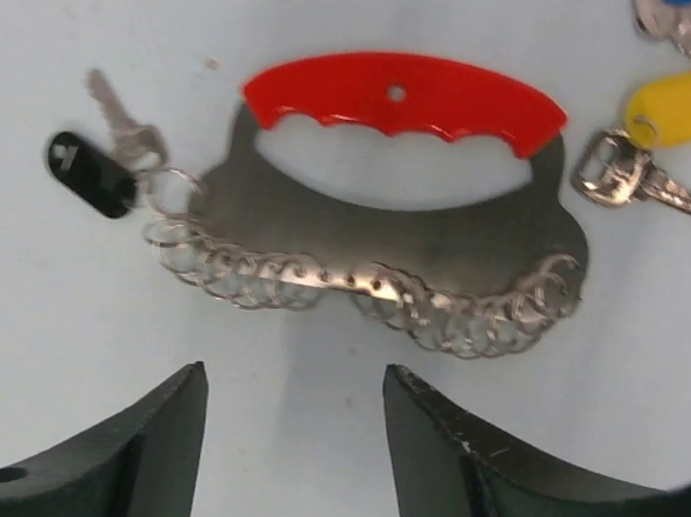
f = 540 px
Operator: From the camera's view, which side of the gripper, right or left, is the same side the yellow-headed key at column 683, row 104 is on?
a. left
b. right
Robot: b
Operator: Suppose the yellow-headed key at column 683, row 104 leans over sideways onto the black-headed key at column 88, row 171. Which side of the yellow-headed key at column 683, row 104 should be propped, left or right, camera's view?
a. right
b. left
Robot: b
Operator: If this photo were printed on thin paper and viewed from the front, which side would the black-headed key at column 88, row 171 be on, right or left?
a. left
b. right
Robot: a
